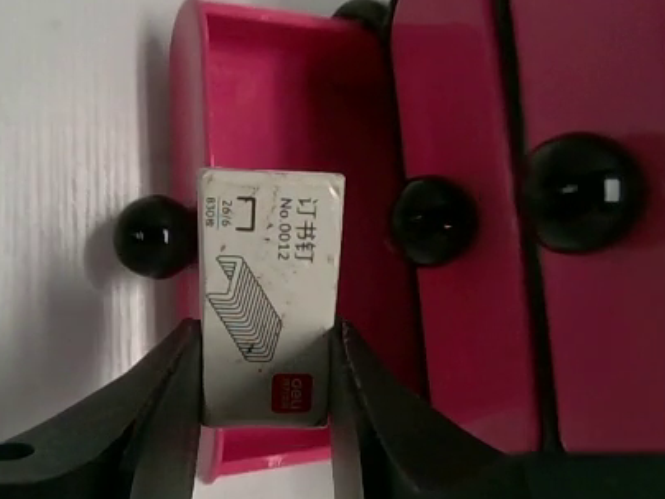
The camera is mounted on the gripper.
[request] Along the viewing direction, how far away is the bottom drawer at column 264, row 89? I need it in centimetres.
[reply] About 27.7 centimetres.
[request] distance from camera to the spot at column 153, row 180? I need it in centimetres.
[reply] About 26.0 centimetres.
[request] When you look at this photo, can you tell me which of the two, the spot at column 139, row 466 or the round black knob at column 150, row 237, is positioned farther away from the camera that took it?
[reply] The round black knob at column 150, row 237.
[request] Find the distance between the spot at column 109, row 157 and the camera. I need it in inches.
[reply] About 9.9 inches.
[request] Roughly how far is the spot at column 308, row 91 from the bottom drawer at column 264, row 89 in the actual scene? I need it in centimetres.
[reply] About 2.1 centimetres.
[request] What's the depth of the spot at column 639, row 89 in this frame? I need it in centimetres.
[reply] About 14.8 centimetres.
